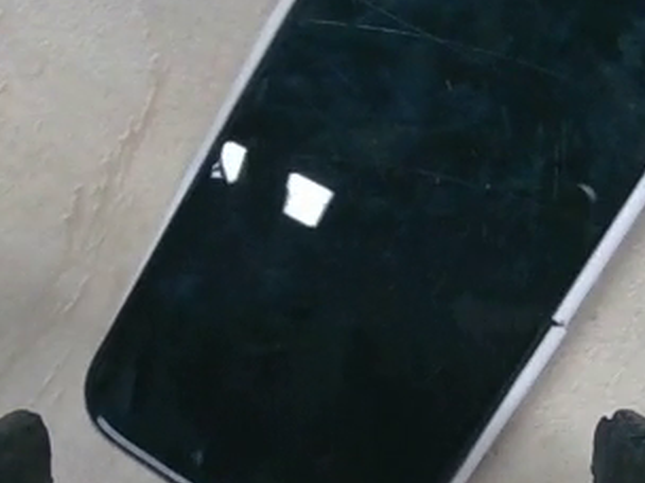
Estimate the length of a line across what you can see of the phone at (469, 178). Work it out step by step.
True span ≈ 7.4 cm
Edge pixels: (258, 44), (604, 264)
Span in the image = √((604 − 258)² + (264 − 44)²) = 410 px
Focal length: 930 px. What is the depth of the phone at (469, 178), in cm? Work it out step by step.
Distance from the camera = focal length × true span ÷ span in the image = 930 × 7.4 ÷ 410 = 16.8 cm
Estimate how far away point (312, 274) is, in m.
0.173
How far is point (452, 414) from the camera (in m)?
0.171
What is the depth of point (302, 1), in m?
0.167
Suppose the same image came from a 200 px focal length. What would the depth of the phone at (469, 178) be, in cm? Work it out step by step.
Distance from the camera = focal length × true span ÷ span in the image = 200 × 7.4 ÷ 410 = 3.6 cm
